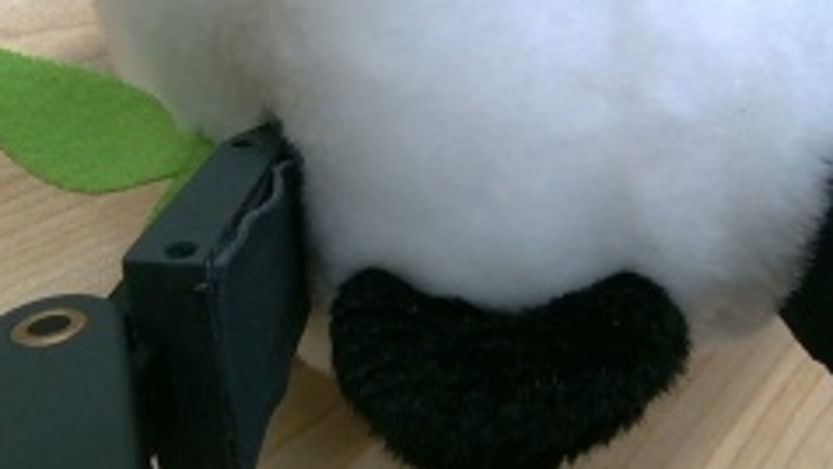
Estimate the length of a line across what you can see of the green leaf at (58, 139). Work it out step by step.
Actual size: about 2.1 cm
Edge pixels: (45, 179), (81, 69)
Size in pixels = sqrt((81 - 45)^2 + (179 - 69)^2) = 116 px
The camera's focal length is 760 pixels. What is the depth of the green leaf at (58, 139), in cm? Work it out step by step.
Depth = focal length * actual size / size in pixels = 760 * 2.1 / 116 = 13.8 cm
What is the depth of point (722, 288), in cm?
8.6
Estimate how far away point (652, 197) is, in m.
0.09
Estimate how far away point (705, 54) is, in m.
0.09
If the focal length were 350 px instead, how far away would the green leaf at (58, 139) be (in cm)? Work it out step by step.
Depth = focal length * actual size / size in pixels = 350 * 2.1 / 116 = 6.3 cm
